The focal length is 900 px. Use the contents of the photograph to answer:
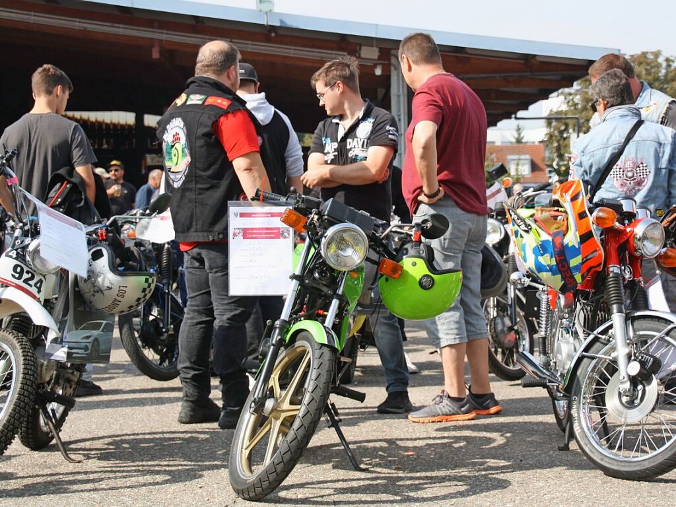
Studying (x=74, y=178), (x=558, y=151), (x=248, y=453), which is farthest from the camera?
(x=558, y=151)

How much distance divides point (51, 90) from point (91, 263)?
1.78 metres

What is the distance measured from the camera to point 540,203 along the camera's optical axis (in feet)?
14.2

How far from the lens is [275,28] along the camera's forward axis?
12781 millimetres

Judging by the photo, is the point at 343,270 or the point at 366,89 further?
the point at 366,89

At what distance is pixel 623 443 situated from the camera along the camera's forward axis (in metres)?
3.66

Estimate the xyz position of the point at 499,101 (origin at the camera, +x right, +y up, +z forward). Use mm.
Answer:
(3177, 2982, 17719)

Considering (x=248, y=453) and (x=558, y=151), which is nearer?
(x=248, y=453)

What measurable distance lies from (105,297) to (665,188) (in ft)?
9.75

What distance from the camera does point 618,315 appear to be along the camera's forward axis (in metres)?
3.68

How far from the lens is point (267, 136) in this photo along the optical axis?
5426 millimetres

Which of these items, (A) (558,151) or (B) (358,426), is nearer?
(B) (358,426)

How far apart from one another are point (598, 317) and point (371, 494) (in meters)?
1.39

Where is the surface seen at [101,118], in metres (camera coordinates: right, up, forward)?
(-5.26, 3.01, 20.08)

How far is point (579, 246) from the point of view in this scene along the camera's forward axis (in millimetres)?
3992

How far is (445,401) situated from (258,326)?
45.0 inches

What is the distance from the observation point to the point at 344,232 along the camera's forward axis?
11.5ft

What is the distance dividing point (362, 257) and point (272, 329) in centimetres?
52

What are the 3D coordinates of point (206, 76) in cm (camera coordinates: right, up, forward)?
(-70, 94, 477)

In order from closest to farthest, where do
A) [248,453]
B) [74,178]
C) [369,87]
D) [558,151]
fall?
[248,453]
[74,178]
[369,87]
[558,151]

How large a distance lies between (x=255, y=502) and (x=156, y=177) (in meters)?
9.57

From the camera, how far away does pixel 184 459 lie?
13.5 ft

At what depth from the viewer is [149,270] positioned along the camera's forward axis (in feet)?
18.4
